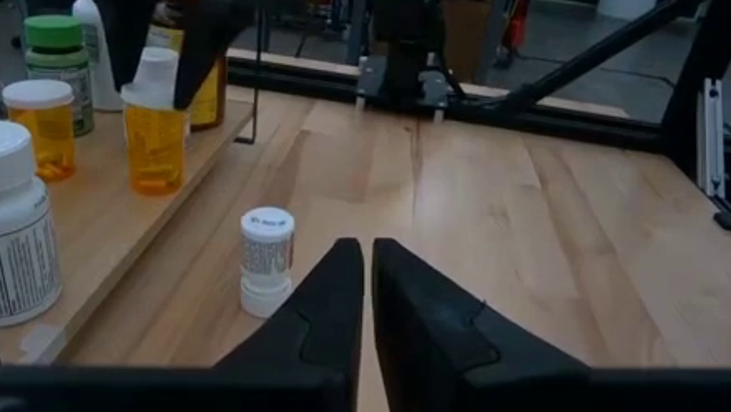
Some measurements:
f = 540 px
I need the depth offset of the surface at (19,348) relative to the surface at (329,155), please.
-34.0 centimetres.
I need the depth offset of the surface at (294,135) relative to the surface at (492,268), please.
17.6 centimetres.
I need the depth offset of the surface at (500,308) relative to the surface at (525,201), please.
-15.4 centimetres.
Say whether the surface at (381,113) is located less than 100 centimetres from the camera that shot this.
Yes.
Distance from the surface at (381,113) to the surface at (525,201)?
25.0 centimetres.
